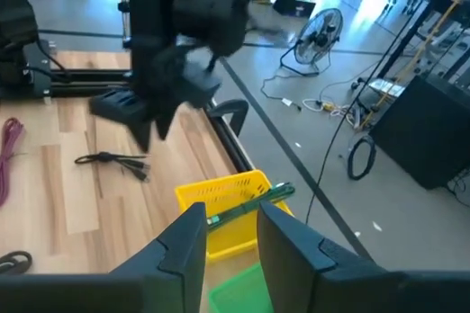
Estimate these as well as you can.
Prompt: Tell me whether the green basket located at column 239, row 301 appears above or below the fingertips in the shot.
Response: below

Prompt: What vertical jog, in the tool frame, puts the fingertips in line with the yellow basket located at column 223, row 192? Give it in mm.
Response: down 153 mm

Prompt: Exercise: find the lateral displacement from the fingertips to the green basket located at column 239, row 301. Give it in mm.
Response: right 31 mm

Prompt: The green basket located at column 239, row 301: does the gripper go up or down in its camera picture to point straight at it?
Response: down

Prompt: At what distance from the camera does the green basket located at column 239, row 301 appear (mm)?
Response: 366 mm

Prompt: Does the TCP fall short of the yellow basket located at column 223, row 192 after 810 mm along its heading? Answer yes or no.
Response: no

